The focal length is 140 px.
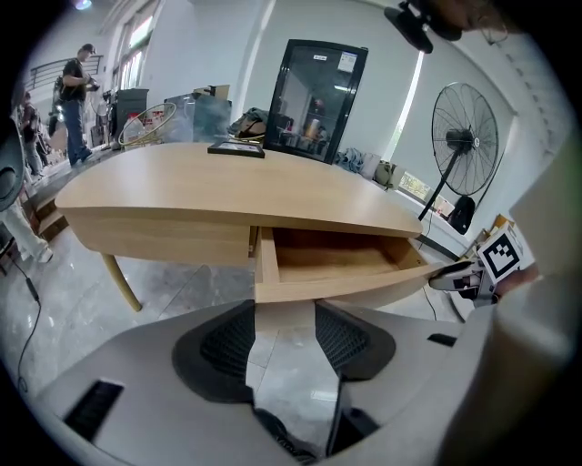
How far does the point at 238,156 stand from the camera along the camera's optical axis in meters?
0.327

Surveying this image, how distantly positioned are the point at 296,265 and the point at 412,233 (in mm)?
243

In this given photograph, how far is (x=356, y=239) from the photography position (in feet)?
1.089

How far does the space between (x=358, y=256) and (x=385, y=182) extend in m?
1.321

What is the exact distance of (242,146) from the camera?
0.399 m

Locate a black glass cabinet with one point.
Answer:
(314, 99)

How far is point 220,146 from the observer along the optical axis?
34.0cm

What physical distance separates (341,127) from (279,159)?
0.394 metres

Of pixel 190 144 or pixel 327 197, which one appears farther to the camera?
pixel 190 144

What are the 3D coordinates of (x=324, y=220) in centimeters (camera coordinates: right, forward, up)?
(4.2, 15.7, 1.5)

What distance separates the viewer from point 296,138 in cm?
61.4

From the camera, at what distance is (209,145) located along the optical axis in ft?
1.342

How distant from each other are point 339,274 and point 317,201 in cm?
14.5

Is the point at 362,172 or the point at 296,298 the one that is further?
the point at 362,172

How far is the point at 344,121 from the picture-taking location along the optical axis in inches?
19.51

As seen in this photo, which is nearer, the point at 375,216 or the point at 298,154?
the point at 375,216

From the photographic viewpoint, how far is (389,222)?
216 mm

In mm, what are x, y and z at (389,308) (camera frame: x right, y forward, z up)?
(545, 585, -409)
